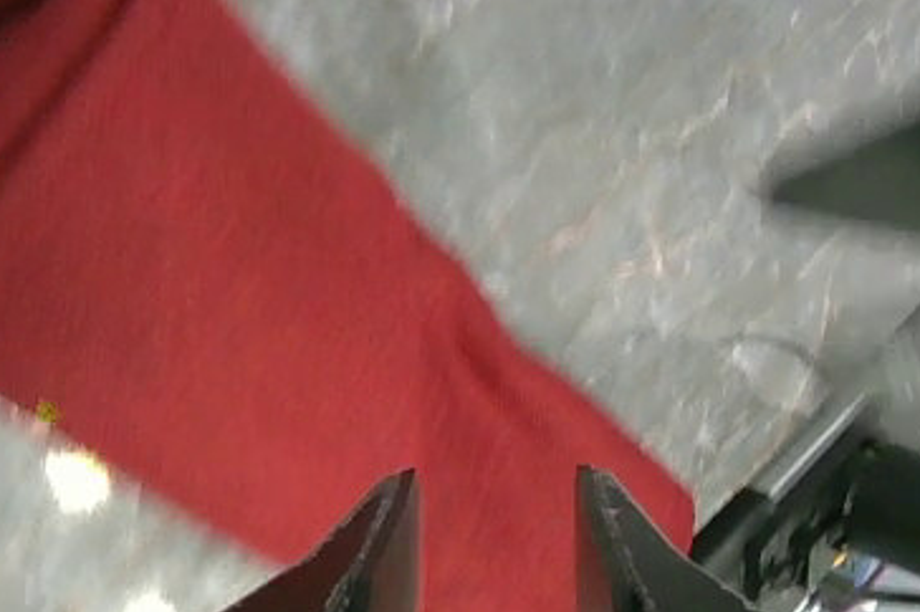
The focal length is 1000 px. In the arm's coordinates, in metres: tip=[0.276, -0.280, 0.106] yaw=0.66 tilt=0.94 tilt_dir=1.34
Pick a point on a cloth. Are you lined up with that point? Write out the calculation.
Cloth: at (82, 195)
Spot straight below the gripper: (226, 373)
Offset right in the picture ~ -0.026 m
Offset up in the picture ~ 0.039 m
Picture right, in the arm's axes = (cos(yaw), sin(yaw)) = (cos(0.66), sin(0.66)) = (0.790, 0.613)
Picture up, in the arm's axes = (-sin(yaw), cos(yaw)) = (-0.613, 0.790)
Move = offset right * picture right + offset up * picture up = -0.026 * (0.790, 0.613) + 0.039 * (-0.613, 0.790) = (-0.044, 0.015) m
Goal = tip + move = (0.276, -0.280) + (-0.044, 0.015) = (0.232, -0.265) m
Distance to move = sqrt((-0.044)**2 + 0.015**2) = 0.046 m
Lined up (within 0.02 m)? 0.046 >= 0.02, so no
